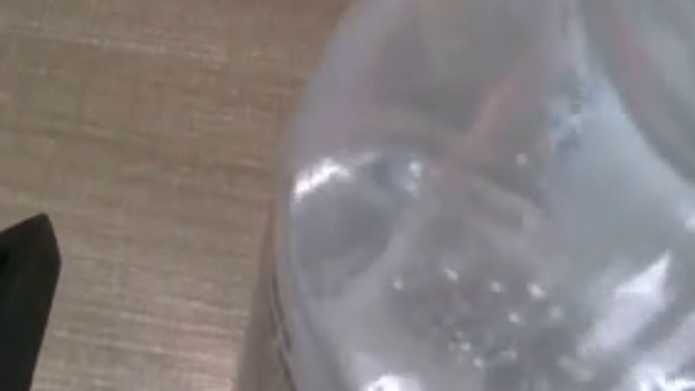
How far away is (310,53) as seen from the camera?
0.869ft

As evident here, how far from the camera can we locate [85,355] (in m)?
0.200

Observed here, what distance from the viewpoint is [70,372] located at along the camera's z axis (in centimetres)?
19.7

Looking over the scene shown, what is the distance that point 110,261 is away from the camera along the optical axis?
0.214 m

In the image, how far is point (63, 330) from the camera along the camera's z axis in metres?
0.202

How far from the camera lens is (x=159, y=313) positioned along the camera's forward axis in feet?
0.689

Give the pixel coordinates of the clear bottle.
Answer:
(634, 332)
